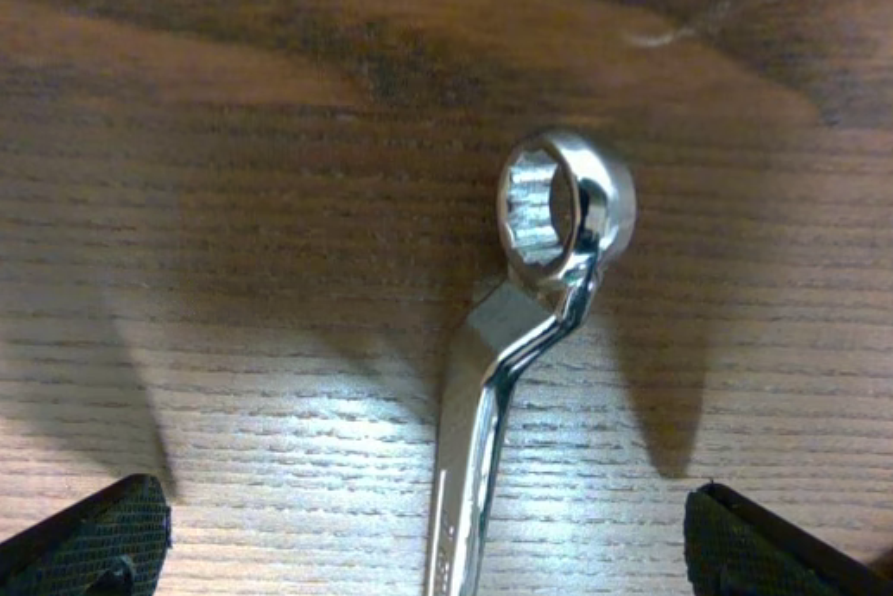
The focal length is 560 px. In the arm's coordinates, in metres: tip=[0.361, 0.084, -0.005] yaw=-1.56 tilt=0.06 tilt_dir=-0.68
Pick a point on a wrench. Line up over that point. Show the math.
Wrench: at (481, 415)
Spot straight below the gripper: (422, 482)
Error right in the image ≈ 0.009 m
Error up in the image ≈ 0.017 m
Image right, in the arm's axes = (cos(yaw), sin(yaw)) = (cos(-1.56), sin(-1.56)) = (0.011, -1.000)
Image up, in the arm's axes = (-sin(yaw), cos(yaw)) = (1.000, 0.011)
Move = error right · image right + error up · image up = 0.009 · (0.011, -1.000) + 0.017 · (1.000, 0.011) = (0.017, -0.009) m
New position = tip + move = (0.361, 0.084) + (0.017, -0.009) = (0.378, 0.075) m
Length of the move = √(0.017² + (-0.009)²) = 0.019 m
Lined up before moving (within 0.02 m)? 0.019 < 0.02, so yes
